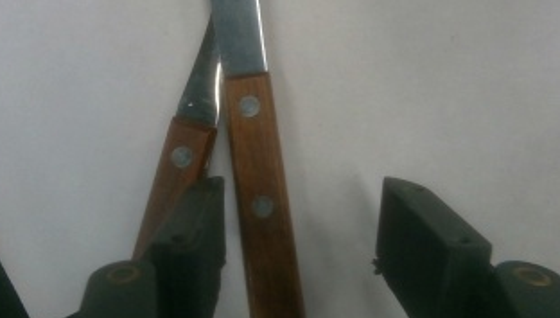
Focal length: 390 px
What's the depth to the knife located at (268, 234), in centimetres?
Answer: 11.4 centimetres.
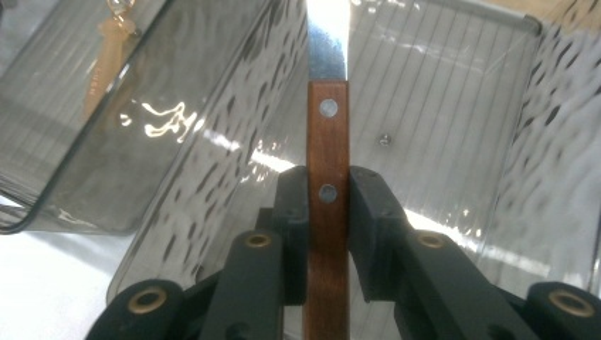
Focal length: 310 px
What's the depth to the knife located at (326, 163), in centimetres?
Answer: 8.4 centimetres.
